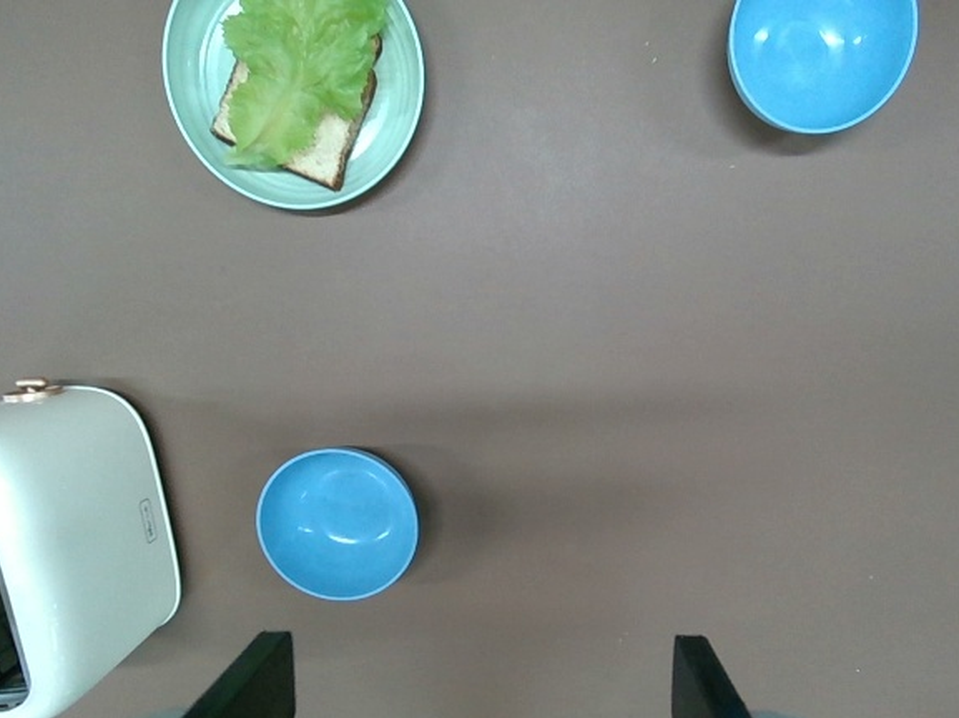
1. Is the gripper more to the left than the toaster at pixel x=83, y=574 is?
No.
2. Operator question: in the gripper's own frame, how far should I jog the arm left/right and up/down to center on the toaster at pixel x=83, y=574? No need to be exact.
Left 32 centimetres, down 9 centimetres.
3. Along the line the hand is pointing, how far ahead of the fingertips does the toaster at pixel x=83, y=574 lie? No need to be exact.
30 centimetres.
